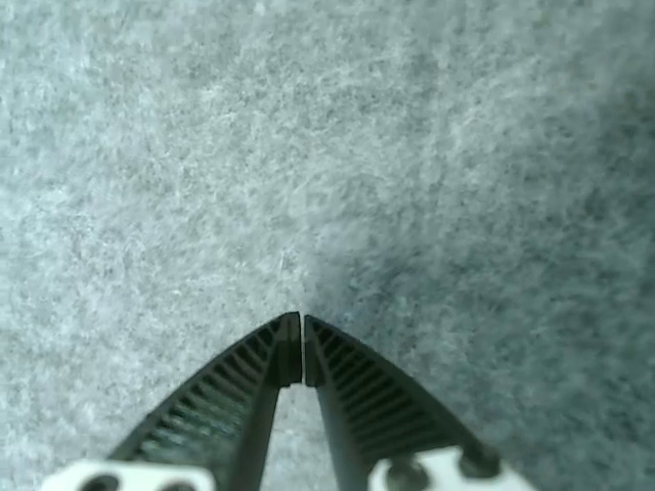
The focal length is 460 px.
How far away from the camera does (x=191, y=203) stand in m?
0.139

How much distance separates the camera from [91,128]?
14.9 cm

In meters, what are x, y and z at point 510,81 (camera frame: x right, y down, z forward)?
(0.042, -0.038, 0.106)

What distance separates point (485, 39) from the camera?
10.7 cm

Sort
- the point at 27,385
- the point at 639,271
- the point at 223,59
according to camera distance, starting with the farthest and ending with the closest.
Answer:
the point at 27,385
the point at 223,59
the point at 639,271

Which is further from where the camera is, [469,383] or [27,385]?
[27,385]

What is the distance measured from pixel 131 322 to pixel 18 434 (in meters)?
0.075

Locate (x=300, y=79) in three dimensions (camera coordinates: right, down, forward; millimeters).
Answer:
(-7, -44, 123)

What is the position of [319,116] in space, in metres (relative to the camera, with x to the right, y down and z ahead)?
(-0.002, -0.034, 0.122)

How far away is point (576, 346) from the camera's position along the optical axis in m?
0.105

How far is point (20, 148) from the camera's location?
161mm

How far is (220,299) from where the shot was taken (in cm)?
13.9

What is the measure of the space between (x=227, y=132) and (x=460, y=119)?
0.209 ft

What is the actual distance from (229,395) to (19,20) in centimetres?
14.8

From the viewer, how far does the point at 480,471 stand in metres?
0.074

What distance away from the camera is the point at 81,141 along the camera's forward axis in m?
0.151

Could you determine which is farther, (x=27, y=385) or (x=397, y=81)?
(x=27, y=385)

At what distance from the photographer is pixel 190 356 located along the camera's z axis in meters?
0.145

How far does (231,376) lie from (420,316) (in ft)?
0.161

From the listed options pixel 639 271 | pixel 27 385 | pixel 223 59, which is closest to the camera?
pixel 639 271

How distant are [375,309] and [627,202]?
0.062m

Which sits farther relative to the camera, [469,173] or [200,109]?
[200,109]

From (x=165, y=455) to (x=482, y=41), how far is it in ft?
0.355
